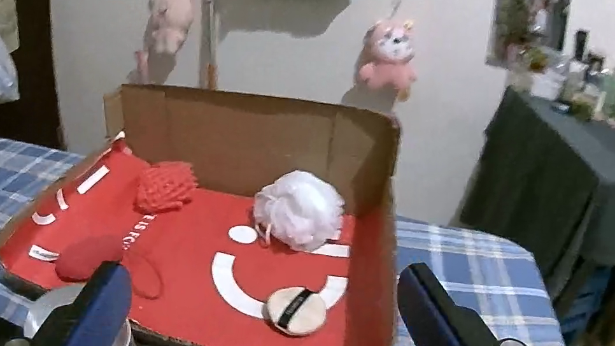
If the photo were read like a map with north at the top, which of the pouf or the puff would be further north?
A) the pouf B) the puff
A

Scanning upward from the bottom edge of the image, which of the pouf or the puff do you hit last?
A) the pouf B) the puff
A

